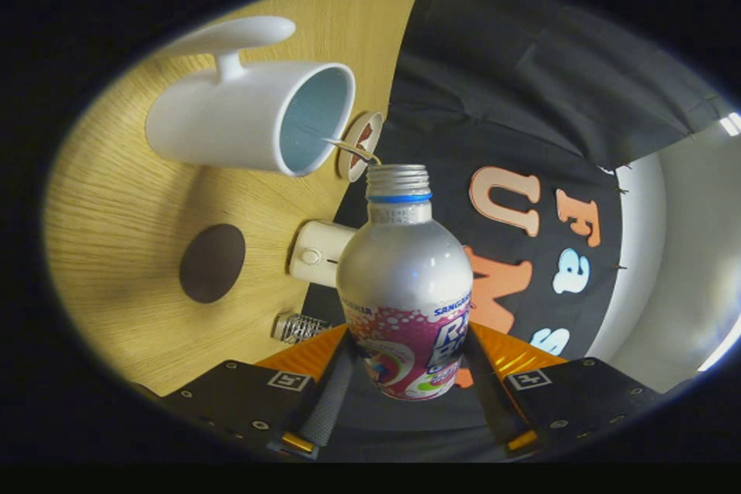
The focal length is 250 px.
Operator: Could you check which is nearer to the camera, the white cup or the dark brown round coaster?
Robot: white cup
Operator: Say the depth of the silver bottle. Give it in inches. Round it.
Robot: 4
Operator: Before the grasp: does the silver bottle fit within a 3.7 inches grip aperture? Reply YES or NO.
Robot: YES.
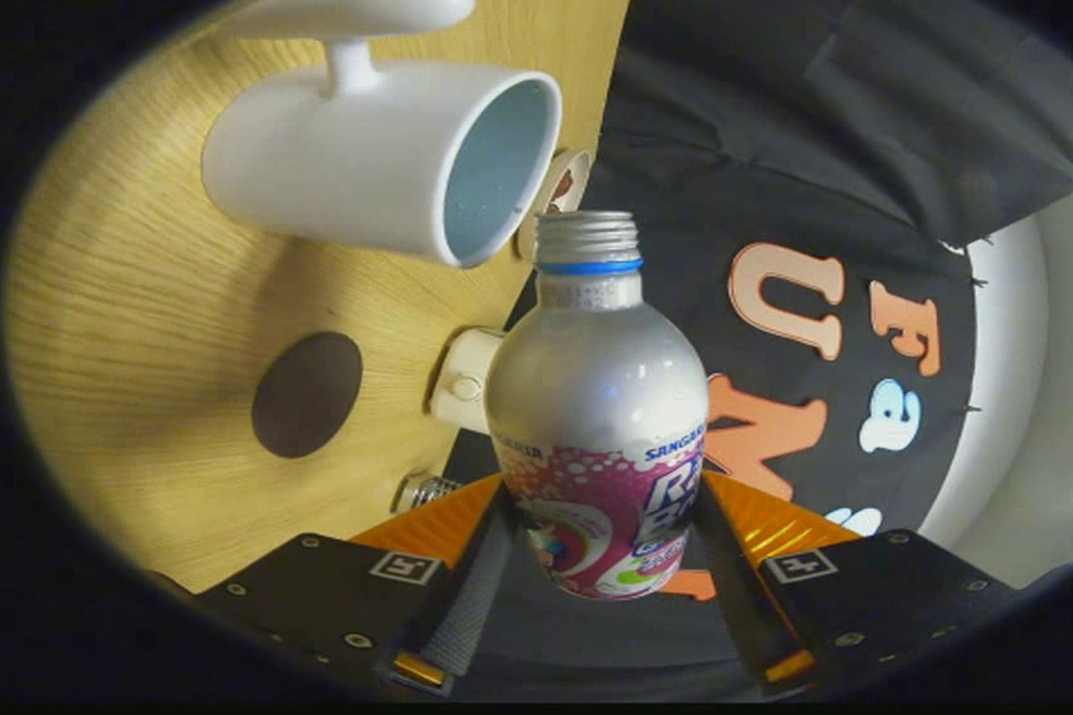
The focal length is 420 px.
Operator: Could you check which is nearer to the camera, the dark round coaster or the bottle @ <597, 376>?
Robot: bottle
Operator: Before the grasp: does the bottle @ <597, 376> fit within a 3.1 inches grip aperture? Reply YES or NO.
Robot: YES.
